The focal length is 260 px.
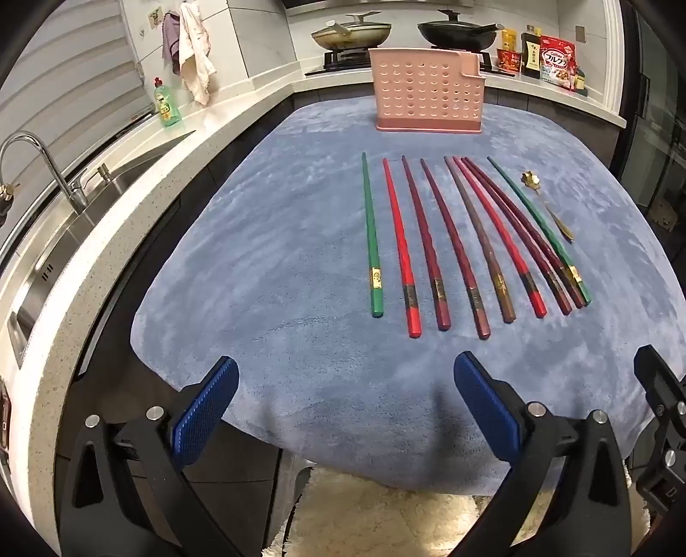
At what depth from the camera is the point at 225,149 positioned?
43.5 centimetres

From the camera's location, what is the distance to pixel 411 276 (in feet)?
0.633

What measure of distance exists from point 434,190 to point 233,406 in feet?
0.892

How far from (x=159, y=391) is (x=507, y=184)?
1.707ft

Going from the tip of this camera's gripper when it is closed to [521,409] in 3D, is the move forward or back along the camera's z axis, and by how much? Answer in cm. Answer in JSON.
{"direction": "back", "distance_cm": 6.5}

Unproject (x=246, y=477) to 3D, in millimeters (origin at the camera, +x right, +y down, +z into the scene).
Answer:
(-250, 512, 502)

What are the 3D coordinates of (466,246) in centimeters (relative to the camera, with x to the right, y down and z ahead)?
(10.5, -2.7, 20.8)

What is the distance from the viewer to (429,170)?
11.37 inches

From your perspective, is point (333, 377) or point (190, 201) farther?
point (190, 201)

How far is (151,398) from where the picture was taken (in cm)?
25.8

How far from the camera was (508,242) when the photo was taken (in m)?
0.199

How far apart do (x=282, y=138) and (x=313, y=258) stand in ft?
1.084

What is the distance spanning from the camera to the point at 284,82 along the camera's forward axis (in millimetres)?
699

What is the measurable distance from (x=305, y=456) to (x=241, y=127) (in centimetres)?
56.9

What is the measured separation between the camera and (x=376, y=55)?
28.4 cm

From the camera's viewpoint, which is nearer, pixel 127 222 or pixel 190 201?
pixel 127 222

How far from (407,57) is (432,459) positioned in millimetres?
456

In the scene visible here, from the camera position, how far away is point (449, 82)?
298 mm

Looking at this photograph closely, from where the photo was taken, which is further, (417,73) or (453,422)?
(417,73)

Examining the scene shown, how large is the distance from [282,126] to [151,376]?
1.705 ft

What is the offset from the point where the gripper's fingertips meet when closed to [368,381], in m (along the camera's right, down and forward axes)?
(0.015, 0.029, 0.023)

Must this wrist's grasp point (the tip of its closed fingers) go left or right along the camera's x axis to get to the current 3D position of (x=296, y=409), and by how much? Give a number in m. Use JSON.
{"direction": "left", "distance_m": 0.029}

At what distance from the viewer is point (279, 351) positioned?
0.174m

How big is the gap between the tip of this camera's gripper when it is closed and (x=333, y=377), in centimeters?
4.0

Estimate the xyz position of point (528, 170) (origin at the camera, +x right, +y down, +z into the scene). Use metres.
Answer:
(0.255, -0.148, 0.275)

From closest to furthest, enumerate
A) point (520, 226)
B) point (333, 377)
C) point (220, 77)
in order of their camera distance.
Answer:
point (333, 377)
point (520, 226)
point (220, 77)

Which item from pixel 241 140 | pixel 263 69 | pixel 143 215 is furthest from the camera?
pixel 263 69
